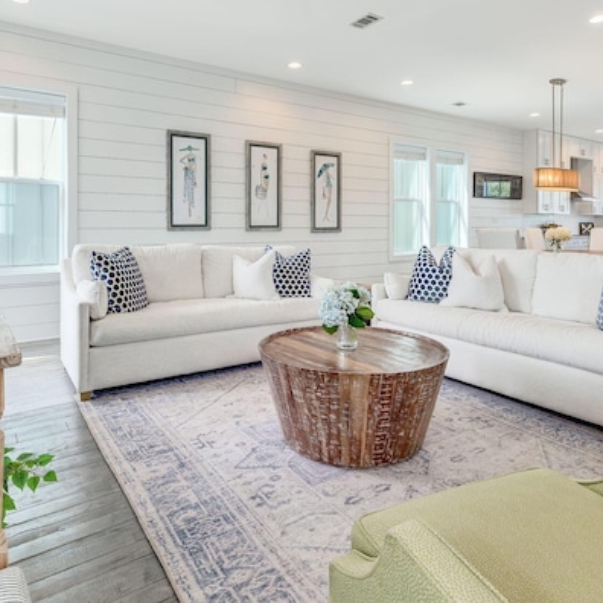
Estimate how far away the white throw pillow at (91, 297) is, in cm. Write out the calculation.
Edge pixels: (92, 280), (92, 319)
Real span ≈ 26.3 cm
Span in pixels = 319 − 280 = 39 px
Focal length ≈ 500 px
Depth = focal length × real span / span in pixels = 500 × 26.3 / 39 = 337.2 cm
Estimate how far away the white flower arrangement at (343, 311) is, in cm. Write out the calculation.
Edge pixels: (319, 310), (373, 310)
Real span ≈ 28.4 cm
Span in pixels = 373 − 319 = 54 px
Depth = focal length × real span / span in pixels = 500 × 28.4 / 54 = 263.0 cm
